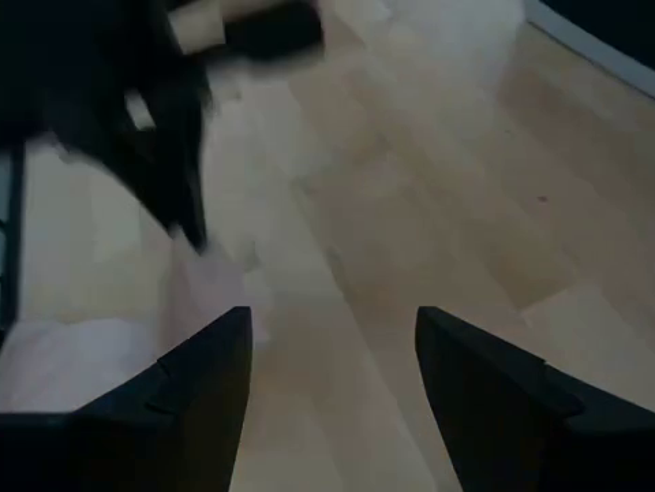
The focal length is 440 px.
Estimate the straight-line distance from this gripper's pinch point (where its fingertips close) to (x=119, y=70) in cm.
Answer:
11.1

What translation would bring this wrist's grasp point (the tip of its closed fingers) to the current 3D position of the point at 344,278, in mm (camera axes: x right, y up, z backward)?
(9, -2, -190)

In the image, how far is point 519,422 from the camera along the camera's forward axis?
0.068 meters

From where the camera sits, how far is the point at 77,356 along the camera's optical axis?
12.15 inches

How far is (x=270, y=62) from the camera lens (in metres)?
0.191

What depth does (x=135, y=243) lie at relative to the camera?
14.07 inches

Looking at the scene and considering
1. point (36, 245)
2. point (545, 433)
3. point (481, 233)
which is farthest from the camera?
point (36, 245)

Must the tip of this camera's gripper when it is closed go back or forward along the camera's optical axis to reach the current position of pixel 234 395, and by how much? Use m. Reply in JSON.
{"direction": "back", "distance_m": 0.026}

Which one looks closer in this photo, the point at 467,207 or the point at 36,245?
the point at 467,207

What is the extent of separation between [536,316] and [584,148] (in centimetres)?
13.3

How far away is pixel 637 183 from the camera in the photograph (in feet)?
0.963

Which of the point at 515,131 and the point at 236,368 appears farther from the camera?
the point at 515,131

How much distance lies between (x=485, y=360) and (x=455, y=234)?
9.13 inches

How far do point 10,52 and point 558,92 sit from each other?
354mm

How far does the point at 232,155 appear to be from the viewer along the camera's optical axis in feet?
1.283

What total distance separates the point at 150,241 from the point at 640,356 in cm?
33.4

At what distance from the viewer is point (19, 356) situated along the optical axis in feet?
0.983

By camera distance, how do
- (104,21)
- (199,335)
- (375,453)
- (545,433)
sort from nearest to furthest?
1. (545,433)
2. (199,335)
3. (104,21)
4. (375,453)

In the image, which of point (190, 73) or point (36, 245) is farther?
point (36, 245)

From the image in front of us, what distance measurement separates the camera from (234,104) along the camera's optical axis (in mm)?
431

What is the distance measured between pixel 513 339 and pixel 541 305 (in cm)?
2.7

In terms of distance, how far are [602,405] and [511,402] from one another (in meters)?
0.012

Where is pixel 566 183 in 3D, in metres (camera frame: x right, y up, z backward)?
(0.157, 0.041, -0.304)

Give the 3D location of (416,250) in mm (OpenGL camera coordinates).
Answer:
(58, -3, -300)

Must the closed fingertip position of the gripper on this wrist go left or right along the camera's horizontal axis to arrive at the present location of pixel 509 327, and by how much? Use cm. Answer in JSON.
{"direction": "right", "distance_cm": 10.1}

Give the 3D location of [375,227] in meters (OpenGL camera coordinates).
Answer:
(0.033, 0.013, -0.316)

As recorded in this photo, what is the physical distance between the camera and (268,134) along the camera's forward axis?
39.5 cm
